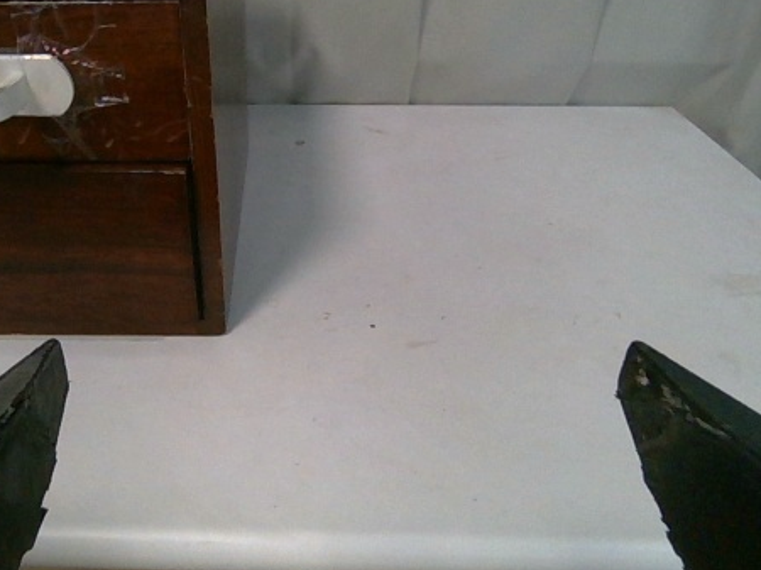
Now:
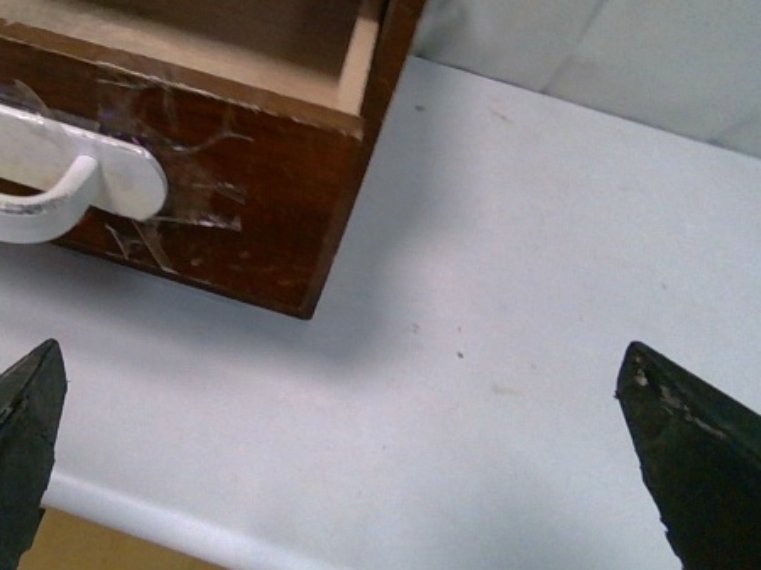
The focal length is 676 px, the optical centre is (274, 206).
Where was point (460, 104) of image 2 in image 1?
[337, 130]
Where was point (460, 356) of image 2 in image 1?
[373, 326]
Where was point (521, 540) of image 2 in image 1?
[460, 461]
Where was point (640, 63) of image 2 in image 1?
[478, 51]
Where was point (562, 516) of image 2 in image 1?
[494, 431]
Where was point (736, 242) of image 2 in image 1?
[608, 174]
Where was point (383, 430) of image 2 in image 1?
[310, 405]
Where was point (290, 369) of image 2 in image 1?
[212, 378]
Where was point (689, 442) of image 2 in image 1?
on the gripper
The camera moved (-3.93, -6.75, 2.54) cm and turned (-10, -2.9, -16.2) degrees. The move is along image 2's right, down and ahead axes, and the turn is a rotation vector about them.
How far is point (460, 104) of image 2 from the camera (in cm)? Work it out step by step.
Same point in image 1: (337, 130)
Lens distortion: small
Without the rotation = (337, 130) rotated by (10, 2.9, 16.2) degrees = (411, 34)
Shift in y = 34 − 104 = -70 px
Pixels from centre = 34 − 206 = -172 px
Depth = (focal length × move down − pixels from centre × move ahead) / shift = (676 × (-6.75) − (-172) × 2.54) / (-70) = (-4563 − (-436.88)) / (-70) = -4126.12 / (-70) = 58.9 cm
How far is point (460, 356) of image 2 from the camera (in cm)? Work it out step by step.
Same point in image 1: (373, 326)
Lens distortion: small
Without the rotation = (373, 326) rotated by (10, 2.9, 16.2) degrees = (385, 236)
Shift in y = 236 − 356 = -120 px
Pixels from centre = 236 − 206 = 30 px
Depth = (focal length × move down − pixels from centre × move ahead) / shift = (676 × (-6.75) − 30 × 2.54) / (-120) = (-4563 − 76.2) / (-120) = -4639.2 / (-120) = 38.7 cm
